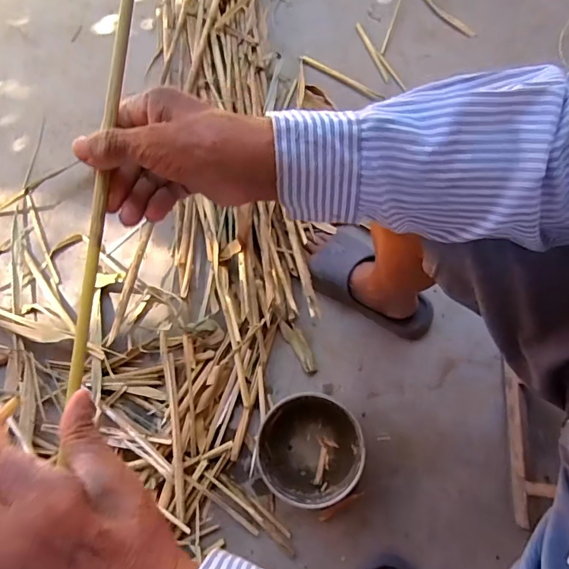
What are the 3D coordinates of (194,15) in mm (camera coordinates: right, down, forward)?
(-200, -596, 1031)

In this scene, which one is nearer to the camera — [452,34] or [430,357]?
[430,357]

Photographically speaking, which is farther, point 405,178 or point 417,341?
point 417,341

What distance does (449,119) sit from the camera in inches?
11.66

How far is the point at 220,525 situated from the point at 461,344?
495 millimetres

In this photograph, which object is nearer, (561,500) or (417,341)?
(561,500)

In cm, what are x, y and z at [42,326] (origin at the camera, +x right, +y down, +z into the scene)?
(-42.1, 7.3, 80.9)

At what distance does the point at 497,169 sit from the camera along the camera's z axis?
0.304 m

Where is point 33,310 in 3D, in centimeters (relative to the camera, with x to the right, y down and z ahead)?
(-44.8, 4.6, 83.1)

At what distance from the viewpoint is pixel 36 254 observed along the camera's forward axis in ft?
2.870

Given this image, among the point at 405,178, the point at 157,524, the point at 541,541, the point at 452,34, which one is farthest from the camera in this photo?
the point at 452,34

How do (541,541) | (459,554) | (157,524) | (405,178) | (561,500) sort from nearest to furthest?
(157,524) → (405,178) → (541,541) → (561,500) → (459,554)

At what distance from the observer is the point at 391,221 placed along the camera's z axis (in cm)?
33.5

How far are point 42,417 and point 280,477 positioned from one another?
0.403m

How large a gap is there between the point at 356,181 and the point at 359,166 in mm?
11

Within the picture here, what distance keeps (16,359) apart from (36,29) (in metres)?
0.805

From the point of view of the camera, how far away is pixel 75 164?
865 mm

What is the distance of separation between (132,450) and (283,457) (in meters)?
0.239

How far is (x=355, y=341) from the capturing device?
816 mm

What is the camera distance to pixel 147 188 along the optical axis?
345mm

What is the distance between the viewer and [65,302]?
849 millimetres

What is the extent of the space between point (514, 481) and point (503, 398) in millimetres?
129

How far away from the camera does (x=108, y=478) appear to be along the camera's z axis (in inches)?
10.83
